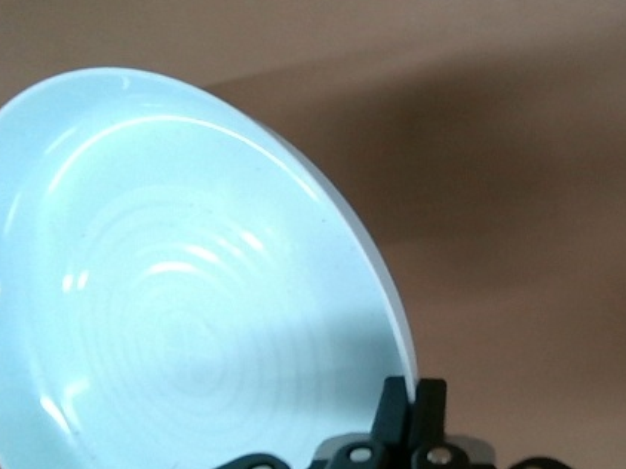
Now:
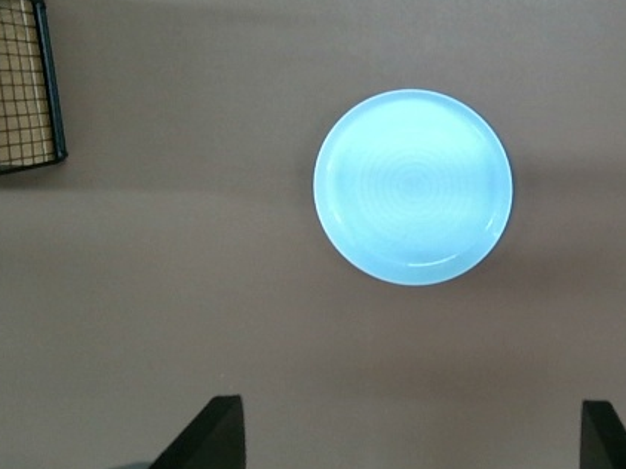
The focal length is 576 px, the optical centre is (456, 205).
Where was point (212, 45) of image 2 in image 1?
[371, 87]
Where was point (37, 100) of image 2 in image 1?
hidden
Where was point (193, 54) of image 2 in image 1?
[354, 103]
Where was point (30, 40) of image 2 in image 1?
hidden
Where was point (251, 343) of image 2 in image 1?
[489, 376]
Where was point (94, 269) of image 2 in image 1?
hidden
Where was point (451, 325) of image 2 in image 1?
out of view
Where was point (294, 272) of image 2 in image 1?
[516, 297]
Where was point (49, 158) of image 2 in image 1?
hidden
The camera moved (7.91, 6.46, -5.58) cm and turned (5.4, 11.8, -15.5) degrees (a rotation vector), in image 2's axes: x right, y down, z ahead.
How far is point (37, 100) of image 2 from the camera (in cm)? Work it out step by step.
Match in image 1: hidden, so can't triangulate
Depth ≈ 53.0 cm
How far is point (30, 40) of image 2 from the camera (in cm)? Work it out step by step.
Match in image 1: hidden, so can't triangulate
Depth ≈ 52.0 cm
